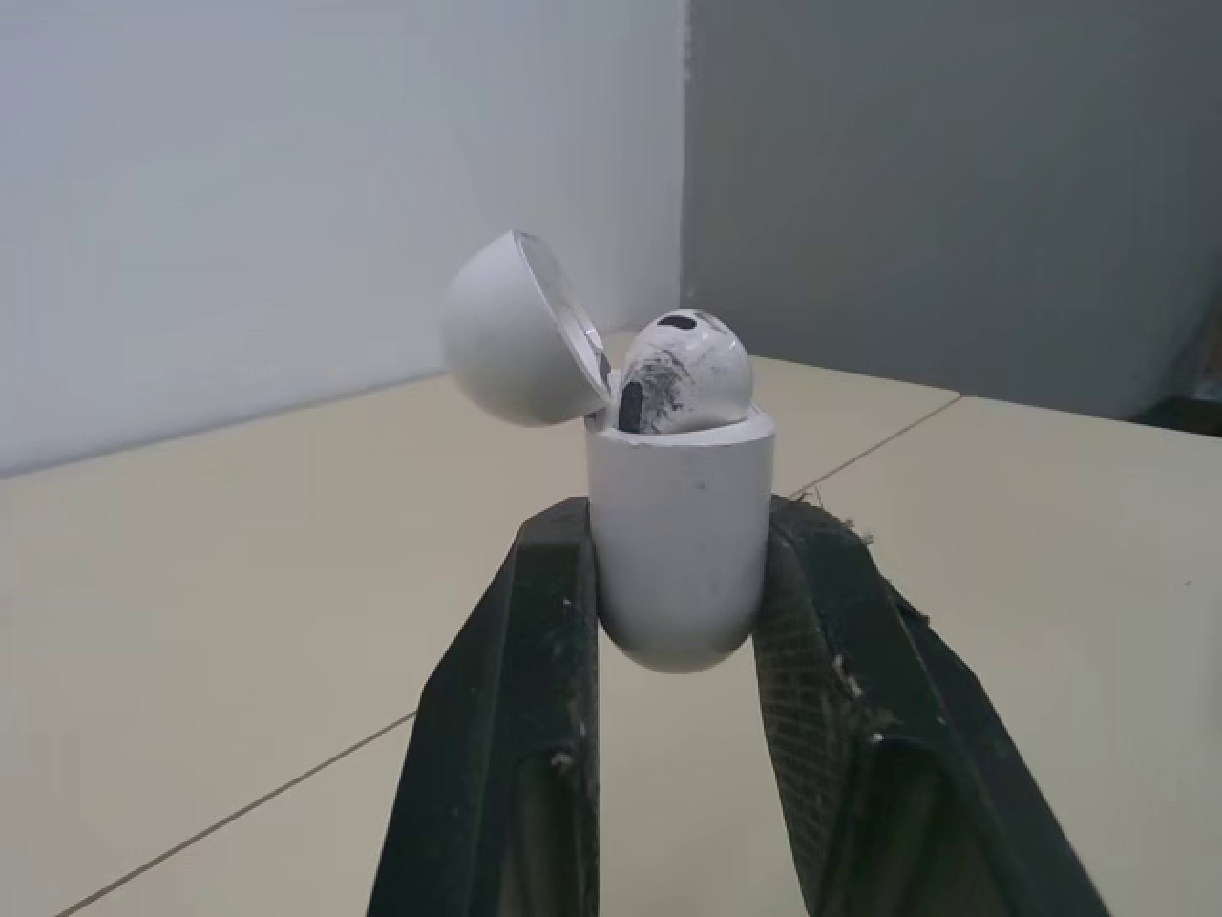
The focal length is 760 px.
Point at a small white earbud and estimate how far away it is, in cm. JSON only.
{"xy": [684, 383], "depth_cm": 7.6}
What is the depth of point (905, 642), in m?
0.065
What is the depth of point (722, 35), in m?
0.781
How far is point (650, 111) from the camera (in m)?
0.791
